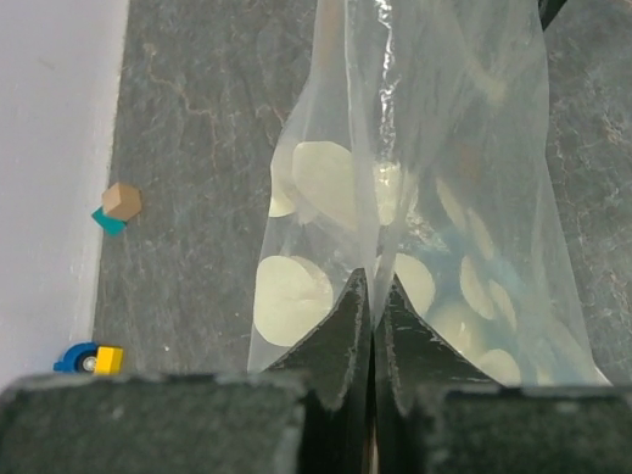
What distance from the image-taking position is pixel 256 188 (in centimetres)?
55.3

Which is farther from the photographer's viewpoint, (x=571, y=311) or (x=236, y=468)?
(x=571, y=311)

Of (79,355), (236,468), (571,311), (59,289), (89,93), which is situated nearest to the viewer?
(236,468)

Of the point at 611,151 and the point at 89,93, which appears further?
the point at 89,93

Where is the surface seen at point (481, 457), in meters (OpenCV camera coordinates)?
(0.010, 0.013, 0.030)

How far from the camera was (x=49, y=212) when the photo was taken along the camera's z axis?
2.176ft

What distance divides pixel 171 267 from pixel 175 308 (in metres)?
0.048

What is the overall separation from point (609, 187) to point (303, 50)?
346 mm

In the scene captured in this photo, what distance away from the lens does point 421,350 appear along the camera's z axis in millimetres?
88

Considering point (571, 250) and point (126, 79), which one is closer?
point (571, 250)

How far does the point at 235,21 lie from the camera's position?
2.094 ft

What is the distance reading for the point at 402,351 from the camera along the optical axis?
8.8cm

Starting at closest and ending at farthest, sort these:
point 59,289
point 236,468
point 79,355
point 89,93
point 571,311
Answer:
point 236,468, point 571,311, point 79,355, point 59,289, point 89,93

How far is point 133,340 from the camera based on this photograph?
0.602m

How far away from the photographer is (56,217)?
67.0cm

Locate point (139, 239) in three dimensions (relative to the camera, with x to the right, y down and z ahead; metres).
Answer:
(-0.201, 0.002, 0.637)

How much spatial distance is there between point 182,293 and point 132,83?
321 millimetres

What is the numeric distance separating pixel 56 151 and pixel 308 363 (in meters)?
0.689

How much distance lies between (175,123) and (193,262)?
0.184 m

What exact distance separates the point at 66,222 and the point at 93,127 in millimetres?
137

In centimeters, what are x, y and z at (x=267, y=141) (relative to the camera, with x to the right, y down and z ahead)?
(-4.9, -10.0, 56.0)

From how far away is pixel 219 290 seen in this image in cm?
54.8

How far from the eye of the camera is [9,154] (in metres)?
0.637
